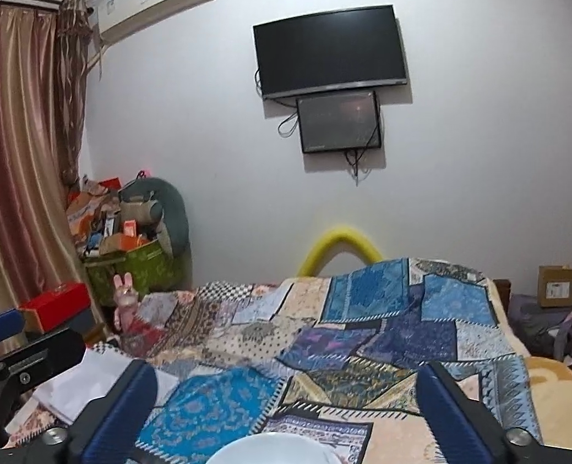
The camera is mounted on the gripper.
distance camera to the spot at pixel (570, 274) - 1.17 metres
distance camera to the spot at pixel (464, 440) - 0.08 metres
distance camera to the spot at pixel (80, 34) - 1.84 metres
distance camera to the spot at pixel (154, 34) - 1.83 metres
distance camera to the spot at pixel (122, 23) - 1.75 metres
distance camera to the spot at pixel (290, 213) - 1.84 metres
